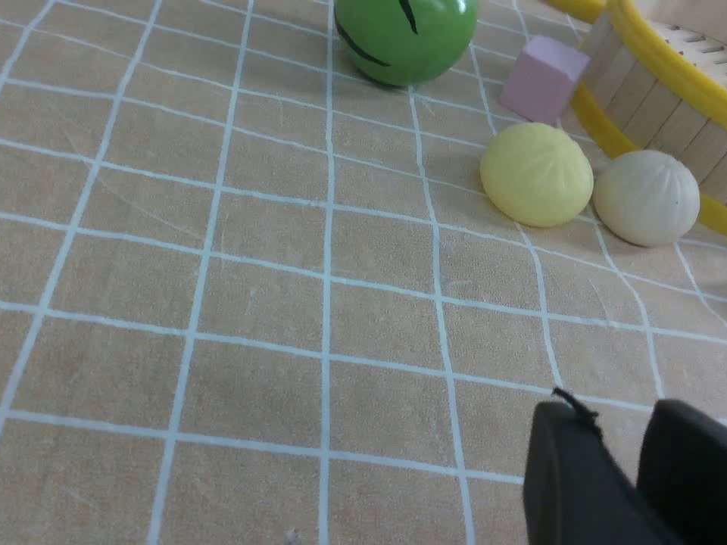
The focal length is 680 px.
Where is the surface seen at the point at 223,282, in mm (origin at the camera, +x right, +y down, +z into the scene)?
(-53, 4, 260)

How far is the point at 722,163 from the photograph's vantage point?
0.38m

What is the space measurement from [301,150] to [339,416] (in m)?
0.15

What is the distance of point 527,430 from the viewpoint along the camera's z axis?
0.26m

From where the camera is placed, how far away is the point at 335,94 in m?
0.37

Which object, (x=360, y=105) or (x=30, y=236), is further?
(x=360, y=105)

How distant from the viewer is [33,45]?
32.4 cm

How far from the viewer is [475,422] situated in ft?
0.83

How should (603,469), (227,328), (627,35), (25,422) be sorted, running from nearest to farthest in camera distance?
(603,469)
(25,422)
(227,328)
(627,35)

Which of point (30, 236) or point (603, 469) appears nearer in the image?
point (603, 469)

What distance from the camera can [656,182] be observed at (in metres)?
0.34

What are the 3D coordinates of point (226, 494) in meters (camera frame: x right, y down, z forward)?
(-0.041, 0.067, 0.204)

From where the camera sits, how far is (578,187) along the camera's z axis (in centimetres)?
32.8

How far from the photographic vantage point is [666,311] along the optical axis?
1.080 feet

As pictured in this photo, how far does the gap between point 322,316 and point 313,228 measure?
4.8 cm

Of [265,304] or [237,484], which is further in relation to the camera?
[265,304]

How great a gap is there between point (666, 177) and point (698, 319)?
7.0 centimetres

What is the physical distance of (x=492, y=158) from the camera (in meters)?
0.34

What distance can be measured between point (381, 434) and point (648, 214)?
0.19 metres

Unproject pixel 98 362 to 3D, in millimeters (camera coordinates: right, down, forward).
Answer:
(-86, 29, 220)

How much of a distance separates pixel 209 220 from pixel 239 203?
0.02 meters

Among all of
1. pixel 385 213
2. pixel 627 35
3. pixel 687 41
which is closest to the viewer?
pixel 385 213

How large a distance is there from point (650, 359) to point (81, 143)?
262mm
